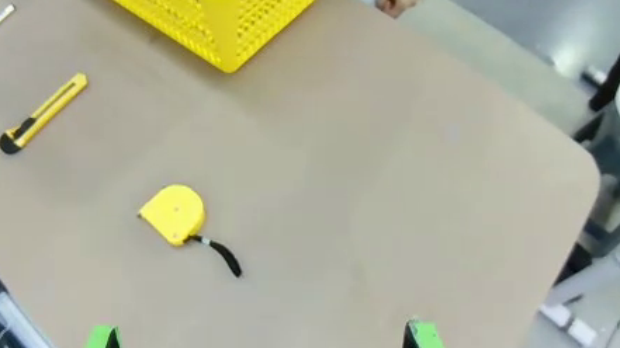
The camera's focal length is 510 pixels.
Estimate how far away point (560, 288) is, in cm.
122.2
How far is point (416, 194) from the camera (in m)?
0.555
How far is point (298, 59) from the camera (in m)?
0.641
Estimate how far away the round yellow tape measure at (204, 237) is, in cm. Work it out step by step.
Actual size: about 12.4 cm
Opposite edges: (156, 193), (241, 271)
Apparent size = sqrt((241 - 156)^2 + (271 - 193)^2) = 115 px
Distance = focal length * actual size / apparent size = 510 * 12.4 / 115 = 55.0 cm
